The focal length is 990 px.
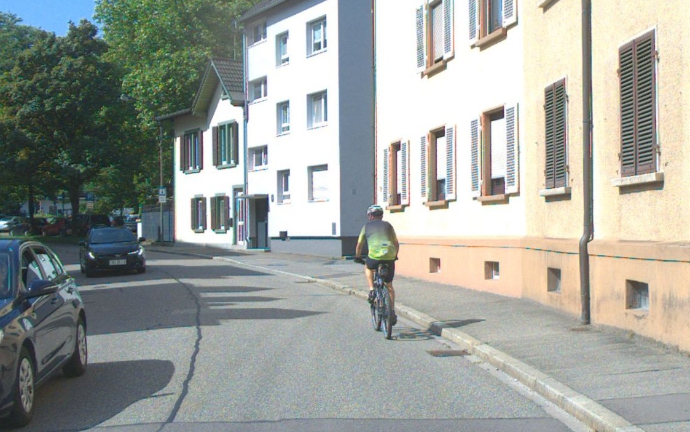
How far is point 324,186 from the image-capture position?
3998 centimetres

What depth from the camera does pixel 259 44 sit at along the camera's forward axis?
147 feet

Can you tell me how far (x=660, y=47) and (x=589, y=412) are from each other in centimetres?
467

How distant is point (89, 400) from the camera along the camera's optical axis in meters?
9.11

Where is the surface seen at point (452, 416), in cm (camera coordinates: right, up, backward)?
(87, -154, -798)

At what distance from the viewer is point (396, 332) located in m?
13.3

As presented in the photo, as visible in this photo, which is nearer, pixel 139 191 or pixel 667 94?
pixel 667 94

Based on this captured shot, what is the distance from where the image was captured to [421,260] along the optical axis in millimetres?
22876

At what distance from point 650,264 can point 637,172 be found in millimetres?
1075

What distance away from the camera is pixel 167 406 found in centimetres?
841

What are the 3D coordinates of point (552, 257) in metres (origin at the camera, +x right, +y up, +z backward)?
(3.19, -0.61, -15.11)

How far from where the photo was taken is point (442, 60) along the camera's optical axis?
69.6ft

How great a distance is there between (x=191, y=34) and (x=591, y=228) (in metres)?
54.1

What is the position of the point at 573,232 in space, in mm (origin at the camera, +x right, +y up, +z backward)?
(3320, -230, -14238)

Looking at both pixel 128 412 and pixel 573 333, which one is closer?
pixel 128 412

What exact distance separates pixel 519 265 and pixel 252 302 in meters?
5.36

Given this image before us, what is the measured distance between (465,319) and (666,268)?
14.9 ft

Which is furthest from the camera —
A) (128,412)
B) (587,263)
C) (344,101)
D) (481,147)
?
(344,101)

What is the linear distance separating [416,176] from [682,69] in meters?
13.5

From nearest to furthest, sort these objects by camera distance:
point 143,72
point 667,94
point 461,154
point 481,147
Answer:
1. point 667,94
2. point 481,147
3. point 461,154
4. point 143,72

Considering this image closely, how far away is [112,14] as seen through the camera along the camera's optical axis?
206ft

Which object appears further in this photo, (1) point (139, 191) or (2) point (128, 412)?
(1) point (139, 191)

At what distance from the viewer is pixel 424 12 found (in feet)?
73.9
